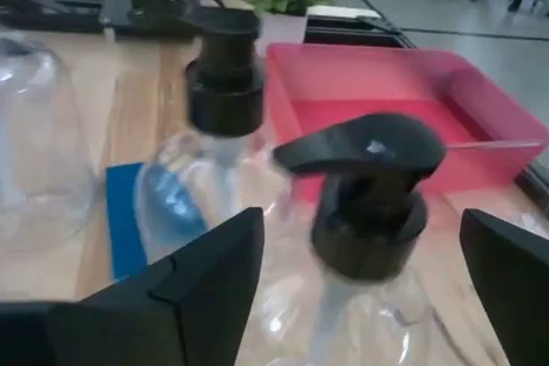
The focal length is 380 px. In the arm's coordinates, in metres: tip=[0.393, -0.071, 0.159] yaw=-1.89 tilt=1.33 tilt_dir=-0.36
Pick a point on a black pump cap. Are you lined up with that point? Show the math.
Black pump cap: at (377, 152)
Spot straight below the gripper: (364, 223)
Error right in the image ~ -0.003 m
Error up in the image ~ -0.006 m (measured parallel to the ground, though from here the point appears above the landing spot)
Image right, in the arm's axes = (cos(yaw), sin(yaw)) = (cos(-1.89), sin(-1.89)) = (-0.314, -0.949)
Image up, in the arm's axes = (-sin(yaw), cos(yaw)) = (0.949, -0.314)
Move = error right * image right + error up * image up = -0.003 * (-0.314, -0.949) + (-0.006) * (0.949, -0.314) = (-0.005, 0.005) m
Goal = tip + move = (0.393, -0.071) + (-0.005, 0.005) = (0.388, -0.066) m
Length of the move = sqrt((-0.005)**2 + 0.005**2) = 0.007 m
Lined up (within 0.02 m)? 0.007 < 0.02, so yes
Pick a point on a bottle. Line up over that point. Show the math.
Bottle: at (200, 180)
Spot straight below the gripper: (364, 223)
Error right in the image ~ -0.059 m
Error up in the image ~ 0.045 m
Image right, in the arm's axes = (cos(yaw), sin(yaw)) = (cos(-1.89), sin(-1.89)) = (-0.314, -0.949)
Image up, in the arm's axes = (-sin(yaw), cos(yaw)) = (0.949, -0.314)
Move = error right * image right + error up * image up = -0.059 * (-0.314, -0.949) + 0.045 * (0.949, -0.314) = (0.061, 0.042) m
Goal = tip + move = (0.393, -0.071) + (0.061, 0.042) = (0.454, -0.029) m
Length of the move = sqrt(0.061**2 + 0.042**2) = 0.074 m
Already lined up (within 0.02 m)? 0.074 >= 0.02, so no
